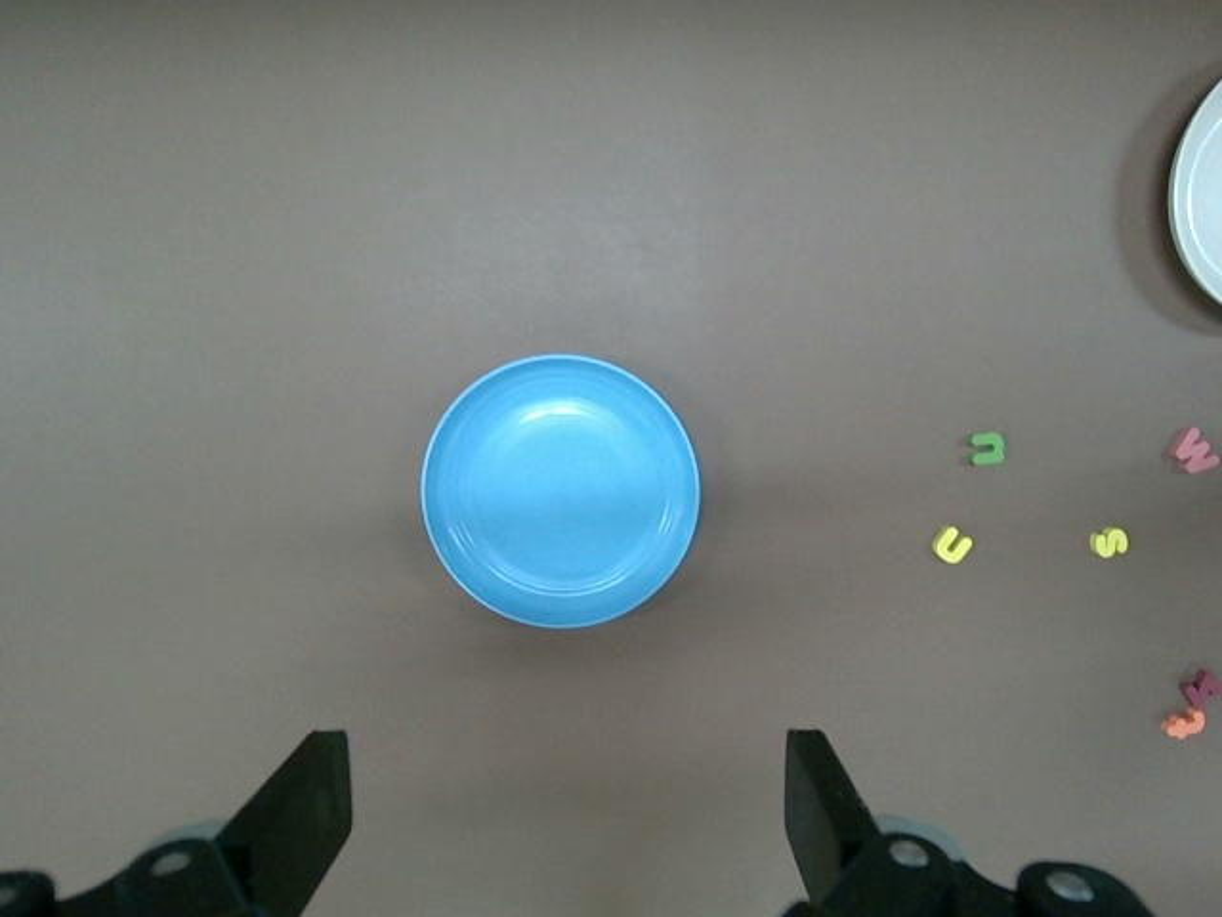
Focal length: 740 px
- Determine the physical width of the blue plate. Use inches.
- Somewhere near 7.7 in.
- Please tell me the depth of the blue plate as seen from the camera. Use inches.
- Looks like 21.5 in.
